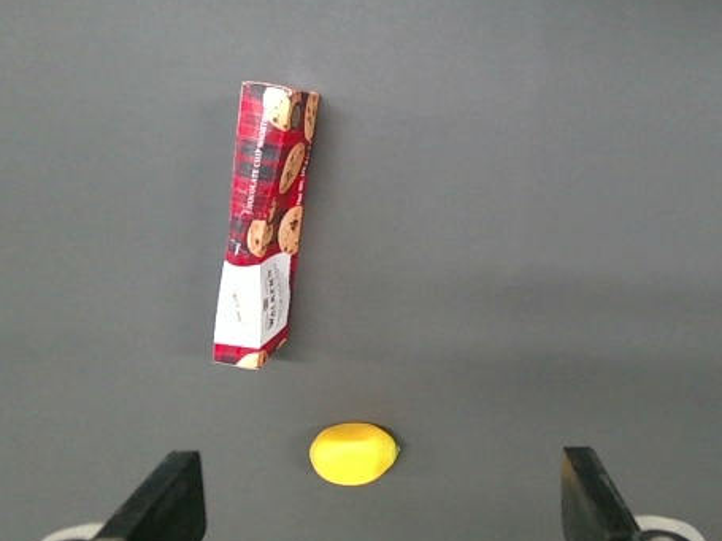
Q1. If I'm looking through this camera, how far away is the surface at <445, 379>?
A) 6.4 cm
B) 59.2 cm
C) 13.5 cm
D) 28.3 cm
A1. B)

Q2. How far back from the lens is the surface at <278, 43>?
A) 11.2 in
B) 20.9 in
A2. B)

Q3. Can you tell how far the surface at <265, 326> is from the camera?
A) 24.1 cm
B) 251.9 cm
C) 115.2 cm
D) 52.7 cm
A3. D)

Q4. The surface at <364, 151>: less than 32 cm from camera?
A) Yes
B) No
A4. B)

